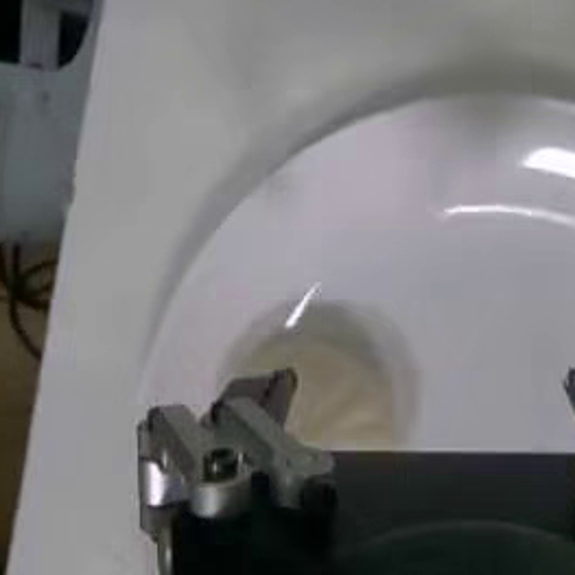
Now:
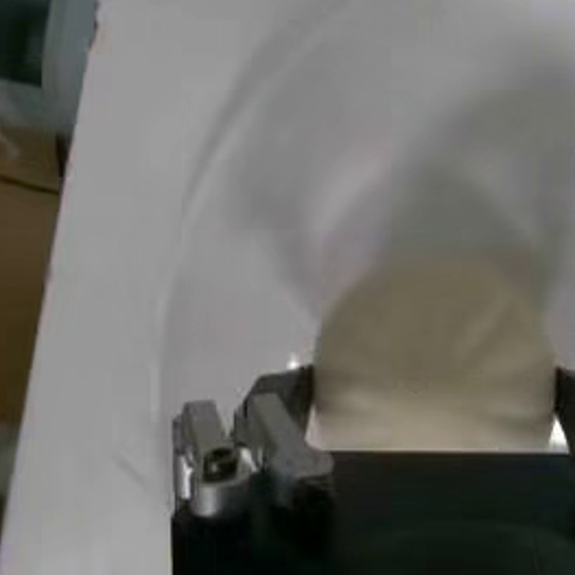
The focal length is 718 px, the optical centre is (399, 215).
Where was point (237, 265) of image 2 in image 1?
[194, 374]
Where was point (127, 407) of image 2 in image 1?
[106, 497]
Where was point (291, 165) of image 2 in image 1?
[234, 292]
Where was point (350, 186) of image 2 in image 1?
[281, 305]
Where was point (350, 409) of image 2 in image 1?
hidden
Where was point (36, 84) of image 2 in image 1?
out of view
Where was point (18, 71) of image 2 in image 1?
out of view
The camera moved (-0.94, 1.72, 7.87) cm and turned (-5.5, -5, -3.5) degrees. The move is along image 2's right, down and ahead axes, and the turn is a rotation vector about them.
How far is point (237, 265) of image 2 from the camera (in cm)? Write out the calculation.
In image 1: (194, 374)
Lens distortion: small
Without the rotation = (194, 374) rotated by (5.5, 5, 3.5) degrees = (256, 290)
Disparity in y = 290 − 265 = 25 px
Pixels from centre = 290 − 215 = 75 px
Depth = (focal length × move down − pixels from centre × move ahead) / disparity = (718 × 1.72 − 75 × 7.87) / 25 = (1234.96 − 590.25) / 25 = 644.71 / 25 = 25.8 cm
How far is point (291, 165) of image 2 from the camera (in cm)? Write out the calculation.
In image 1: (234, 292)
Lens distortion: small
Without the rotation = (234, 292) rotated by (5.5, 5, 3.5) degrees = (297, 214)
Disparity in y = 214 − 165 = 49 px
Pixels from centre = 214 − 215 = -1 px
Depth = (focal length × move down − pixels from centre × move ahead) / disparity = (718 × 1.72 − (-1) × 7.87) / 49 = (1234.96 − (-7.87)) / 49 = 1242.83 / 49 = 25.4 cm
